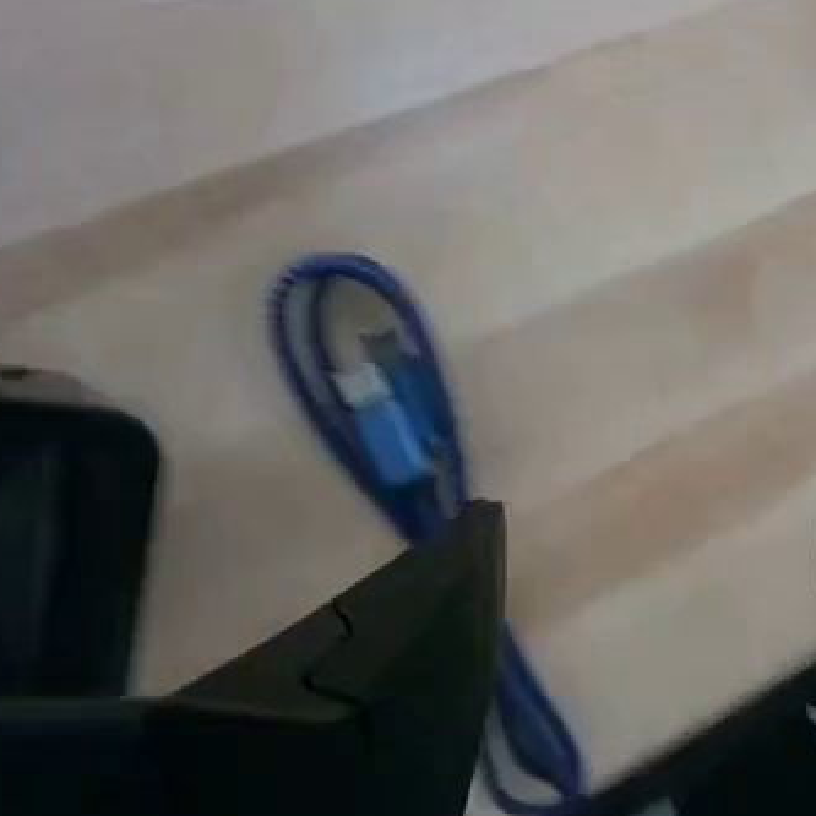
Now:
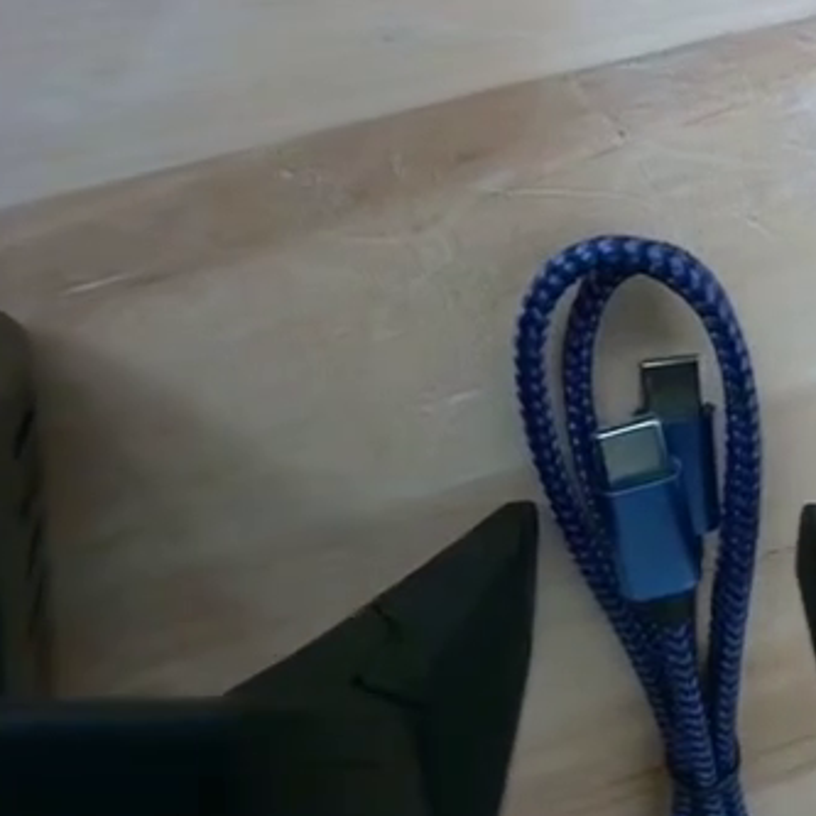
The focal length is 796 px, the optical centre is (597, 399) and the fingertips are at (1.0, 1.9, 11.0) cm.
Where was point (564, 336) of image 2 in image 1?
[307, 323]
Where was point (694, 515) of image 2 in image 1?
[421, 427]
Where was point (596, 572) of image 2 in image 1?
[359, 469]
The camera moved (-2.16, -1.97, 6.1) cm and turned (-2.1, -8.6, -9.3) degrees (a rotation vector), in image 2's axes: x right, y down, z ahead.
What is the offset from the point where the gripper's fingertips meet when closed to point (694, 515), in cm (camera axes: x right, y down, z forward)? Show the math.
Match in image 1: (421, 427)
Lens distortion: small
Corrected for the turn = (421, 427) rotated by (2.1, 8.6, 9.3) degrees = (543, 379)
Disparity in x = 543 - 694 = -151 px
Pixels from centre = 543 - 597 = -54 px
Depth = (focal length * move right - pixels from centre * move ahead) / disparity = (796 * (-2.16) - (-54) * 6.1) / (-151) = (-1719.36 - (-329.4)) / (-151) = -1389.96 / (-151) = 9.2 cm
Right of the camera = (x - centre x) * depth / focal length = (694 - 597) * 9.2 / 796 = 1.1 cm
Down from the camera = (y - centre y) * depth / focal length = (515 - 399) * 9.2 / 796 = 1.3 cm
From the fingertips = (right, down, depth) - fingertips = (1.1, 1.3, 9.2) - (1.0, 1.9, 11.0) = (0.1, -0.6, -1.8) cm
If I closed now, would that point be between the fingertips? maybe
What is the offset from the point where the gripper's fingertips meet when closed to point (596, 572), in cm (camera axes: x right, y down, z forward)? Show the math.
Match in image 1: (359, 469)
Lens distortion: small
Corrected for the turn = (359, 469) rotated by (2.1, 8.6, 9.3) degrees = (479, 409)
Disparity in y = 409 - 572 = -163 px
Pixels from centre = 409 - 399 = 10 px
Depth = (focal length * move down - pixels from centre * move ahead) / disparity = (796 * (-1.97) - 10 * 6.1) / (-163) = (-1568.12 - 61) / (-163) = -1629.12 / (-163) = 10.0 cm
Right of the camera = (x - centre x) * depth / focal length = (596 - 597) * 10.0 / 796 = 0.0 cm
Down from the camera = (y - centre y) * depth / focal length = (572 - 399) * 10.0 / 796 = 2.2 cm
From the fingertips = (right, down, depth) - fingertips = (0.0, 2.2, 10.0) - (1.0, 1.9, 11.0) = (-1.0, 0.3, -1.0) cm
If I closed now, would that point be between the fingertips? yes
